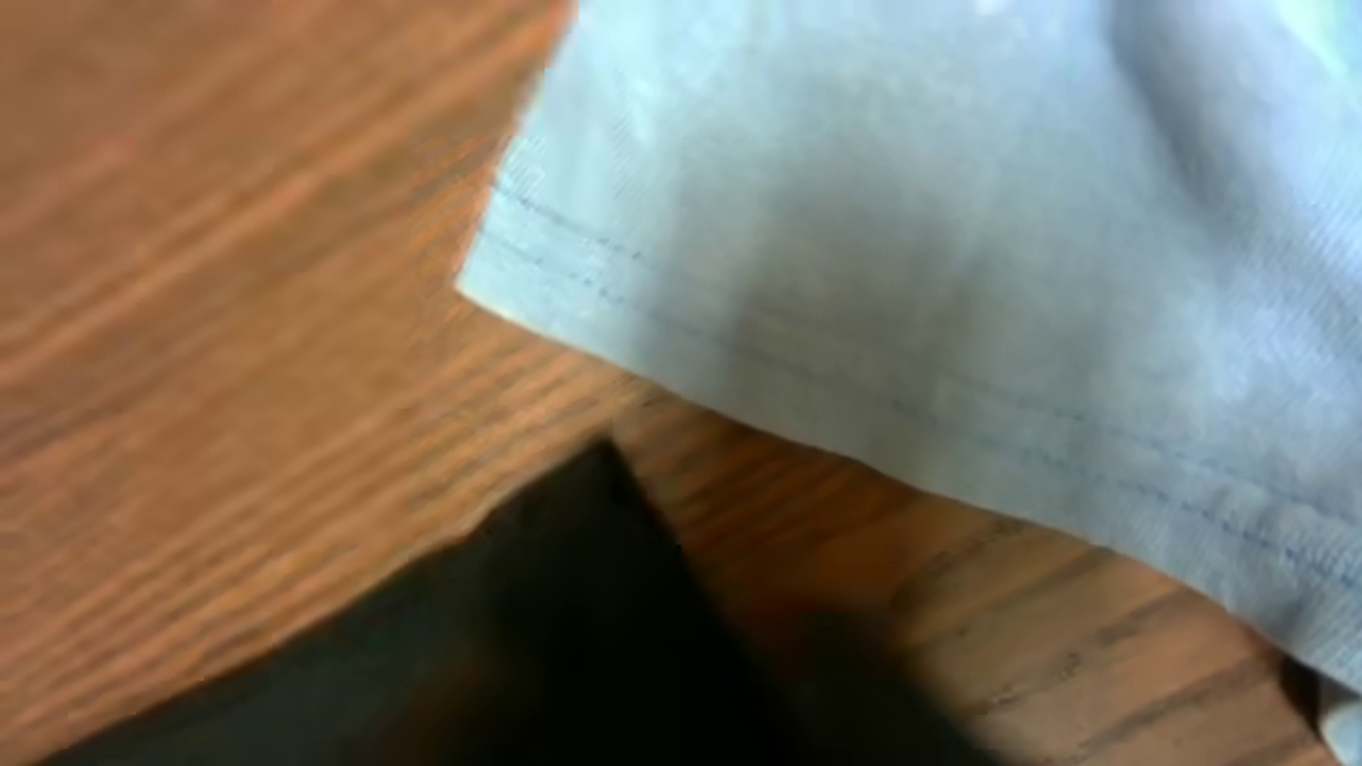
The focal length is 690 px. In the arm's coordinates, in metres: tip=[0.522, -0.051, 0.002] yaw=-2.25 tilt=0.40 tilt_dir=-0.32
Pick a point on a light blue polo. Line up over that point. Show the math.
Light blue polo: pixel (960, 277)
Going straight down, the gripper lands at: (676, 624)
Gap right in the image ≈ 0.037 m
Gap up in the image ≈ 0.048 m
Image right, in the arm's axes = (cos(yaw), sin(yaw)) = (cos(-2.25), sin(-2.25)) = (-0.628, -0.778)
Image up, in the arm's axes = (-sin(yaw), cos(yaw)) = (0.778, -0.628)
Move = gap right · image right + gap up · image up = 0.037 · (-0.628, -0.778) + 0.048 · (0.778, -0.628) = (0.014, -0.059) m
Target = tip + move = (0.522, -0.051) + (0.014, -0.059) = (0.536, -0.110) m
Distance to move = √(0.014² + (-0.059)²) = 0.061 m
Lined up before moving (within 0.02 m)? 0.061 ≥ 0.02, so no
